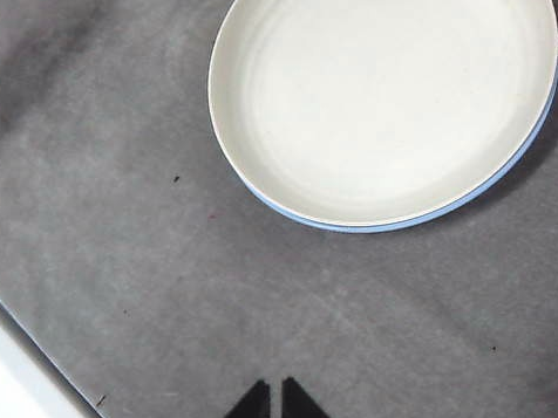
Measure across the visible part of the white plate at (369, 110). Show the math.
Real size ~ 19.8 cm
Opposite edges: (210, 111), (546, 111)
Apparent size = 546 - 210 = 336 px
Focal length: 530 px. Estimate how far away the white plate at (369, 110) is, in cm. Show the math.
Distance = focal length * real size / apparent size = 530 * 19.8 / 336 = 31.2 cm
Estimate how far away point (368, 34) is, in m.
0.35
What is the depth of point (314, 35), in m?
0.36
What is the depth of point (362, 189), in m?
0.32
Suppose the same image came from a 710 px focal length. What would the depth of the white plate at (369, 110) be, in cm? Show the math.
Distance = focal length * real size / apparent size = 710 * 19.8 / 336 = 41.8 cm
